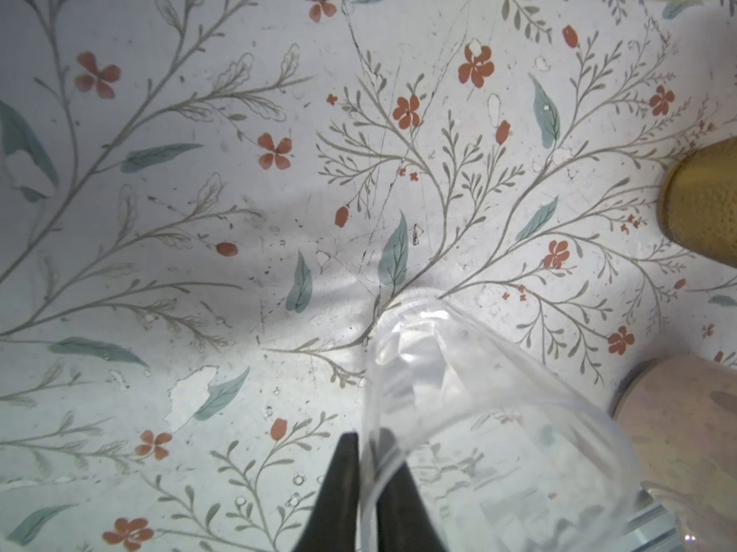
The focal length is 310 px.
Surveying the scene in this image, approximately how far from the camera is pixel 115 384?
5.22 inches

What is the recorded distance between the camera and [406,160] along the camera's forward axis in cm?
13.7

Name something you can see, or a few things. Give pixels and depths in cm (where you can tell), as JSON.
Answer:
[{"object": "clear glass", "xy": [480, 406]}, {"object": "pink mug", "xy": [720, 431], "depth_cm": 15.0}]

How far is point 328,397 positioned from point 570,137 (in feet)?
0.557

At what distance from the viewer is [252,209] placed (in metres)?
0.129

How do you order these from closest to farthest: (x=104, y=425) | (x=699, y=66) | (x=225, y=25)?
1. (x=225, y=25)
2. (x=104, y=425)
3. (x=699, y=66)

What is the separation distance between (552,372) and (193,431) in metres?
0.192

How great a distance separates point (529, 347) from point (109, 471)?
214 millimetres

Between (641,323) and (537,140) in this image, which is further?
(641,323)

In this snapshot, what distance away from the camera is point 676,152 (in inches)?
6.51

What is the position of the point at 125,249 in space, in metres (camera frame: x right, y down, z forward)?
(-0.095, -0.010, 0.122)

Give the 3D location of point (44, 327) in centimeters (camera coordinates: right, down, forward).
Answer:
(-12.7, 1.9, 12.2)

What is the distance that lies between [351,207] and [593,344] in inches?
6.38

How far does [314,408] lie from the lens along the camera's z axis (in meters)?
0.154

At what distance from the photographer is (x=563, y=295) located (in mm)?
170

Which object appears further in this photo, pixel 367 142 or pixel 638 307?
pixel 638 307

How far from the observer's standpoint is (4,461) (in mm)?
130

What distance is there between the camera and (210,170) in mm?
122
